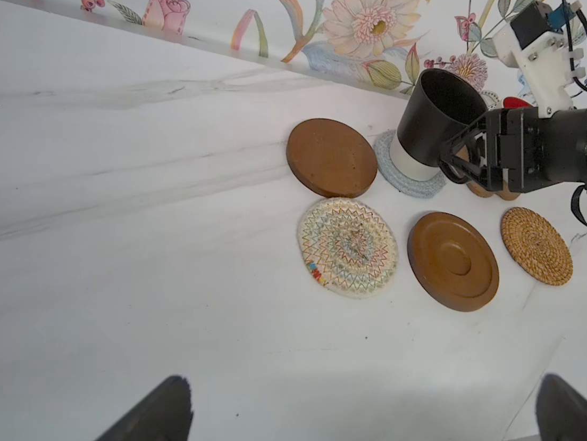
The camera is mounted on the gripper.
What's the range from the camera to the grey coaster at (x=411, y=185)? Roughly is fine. Approx. 16 in.
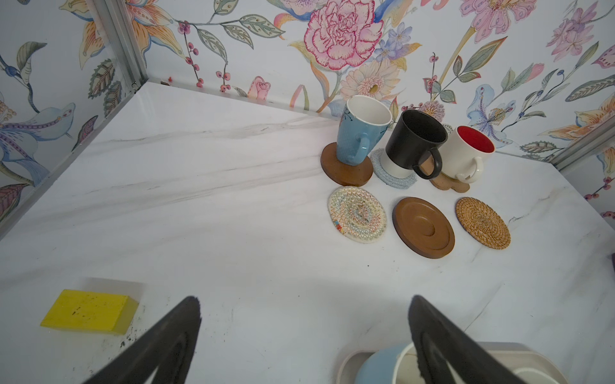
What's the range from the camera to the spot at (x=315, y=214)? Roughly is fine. Approx. 14 in.
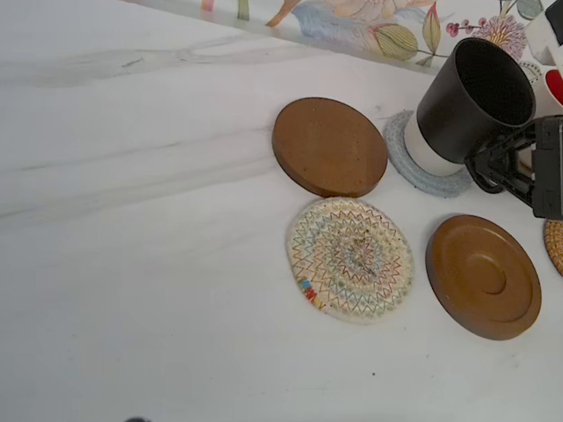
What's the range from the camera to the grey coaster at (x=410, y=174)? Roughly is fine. Approx. 17 in.
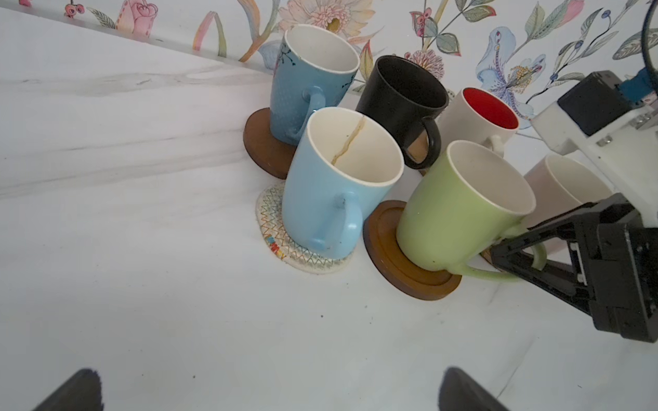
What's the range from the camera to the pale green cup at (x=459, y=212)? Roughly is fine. Approx. 12 in.
